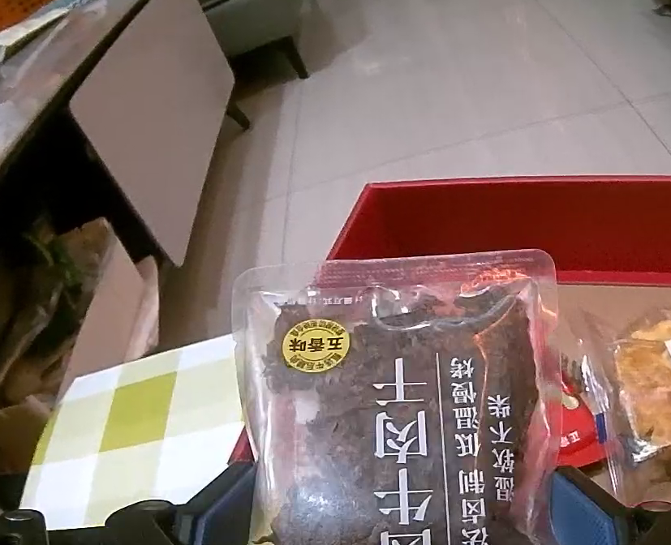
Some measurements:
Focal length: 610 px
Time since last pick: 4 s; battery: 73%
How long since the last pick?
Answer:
The last pick was 4 s ago.
Please report the distance between the lens and the yellow-green checked cloth at (126, 422). (in cm)
Answer:
~37.6 cm.
closer one? the spot at (30, 105) / point (191, 534)
Answer:
Point (191, 534).
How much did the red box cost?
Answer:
Can't tell from the photo.
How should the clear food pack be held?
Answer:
Grip it gently but firmly by its sides so the plastic doesn't tear or slip.
I wonder if the red box at (614, 221) is further away from the camera than point (5, 386). Yes or no?
Answer:
No.
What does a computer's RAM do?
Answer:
Holds data in use temporarily.
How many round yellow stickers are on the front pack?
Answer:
Just one.
